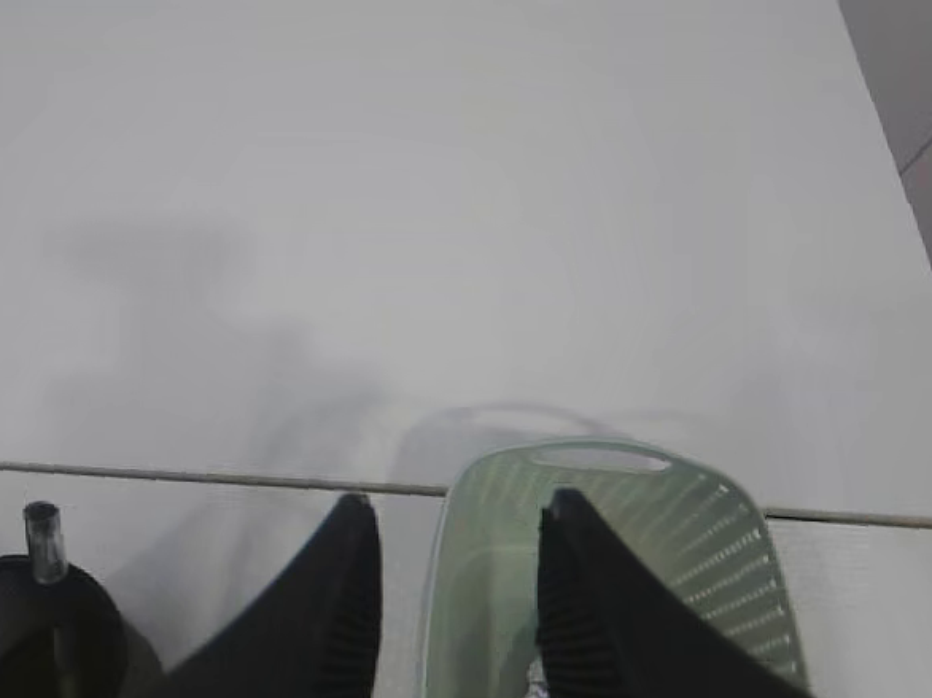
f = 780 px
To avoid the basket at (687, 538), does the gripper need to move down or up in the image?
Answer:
Up
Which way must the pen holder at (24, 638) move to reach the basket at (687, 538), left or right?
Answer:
Right
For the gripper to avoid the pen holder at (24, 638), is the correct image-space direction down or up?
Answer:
Up
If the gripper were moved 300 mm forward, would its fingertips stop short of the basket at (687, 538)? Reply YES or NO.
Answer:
NO
